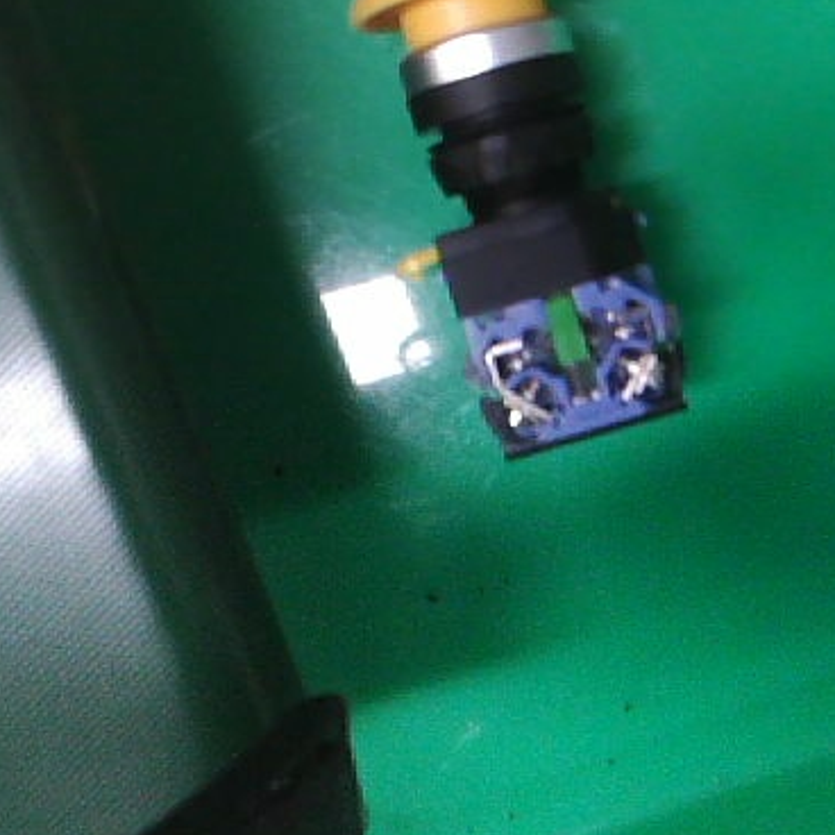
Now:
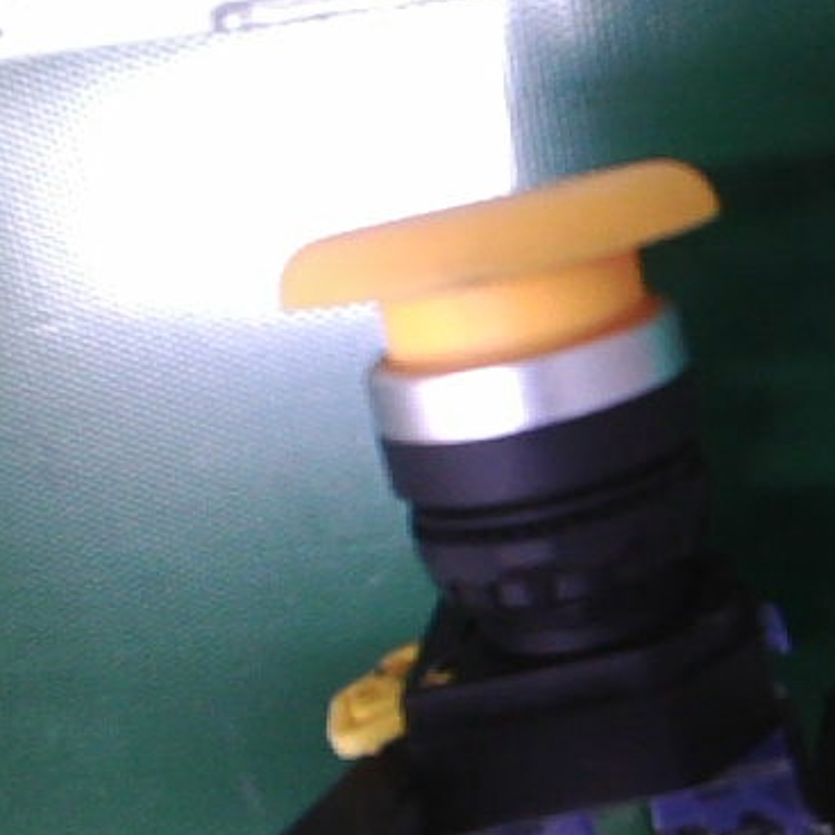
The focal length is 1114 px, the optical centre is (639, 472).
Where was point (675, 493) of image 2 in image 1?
moved
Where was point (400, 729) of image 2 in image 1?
on the gripper
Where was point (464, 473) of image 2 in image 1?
moved
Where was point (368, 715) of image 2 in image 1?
moved
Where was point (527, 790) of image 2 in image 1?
moved
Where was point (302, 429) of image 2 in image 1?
out of view
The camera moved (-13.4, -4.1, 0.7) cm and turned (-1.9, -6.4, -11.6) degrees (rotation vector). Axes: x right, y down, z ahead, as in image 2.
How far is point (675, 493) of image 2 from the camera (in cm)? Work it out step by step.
In image 1: it moved, so can't triangulate
Depth ~ 9.0 cm
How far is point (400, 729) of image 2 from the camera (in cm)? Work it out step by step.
In image 1: it moves with the camera, so can't triangulate
Depth ~ 9.8 cm
